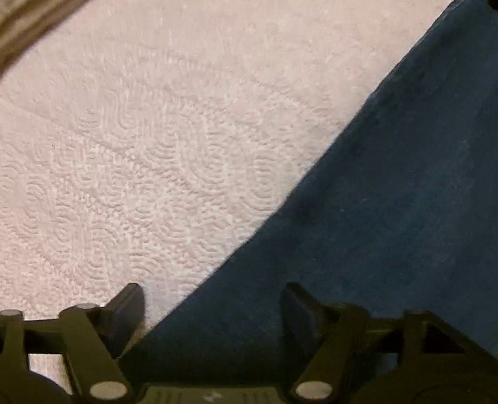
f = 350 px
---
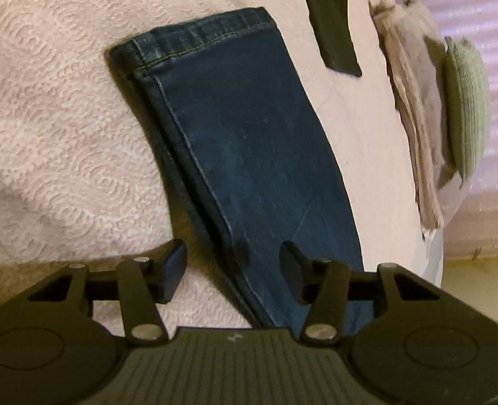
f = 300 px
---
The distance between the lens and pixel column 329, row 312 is 72mm.
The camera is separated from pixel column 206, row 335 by 64mm.
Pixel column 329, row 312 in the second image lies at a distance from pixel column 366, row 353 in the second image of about 18mm.
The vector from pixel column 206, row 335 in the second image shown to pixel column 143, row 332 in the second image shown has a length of 15mm.
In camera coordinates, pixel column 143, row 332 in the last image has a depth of 63mm.
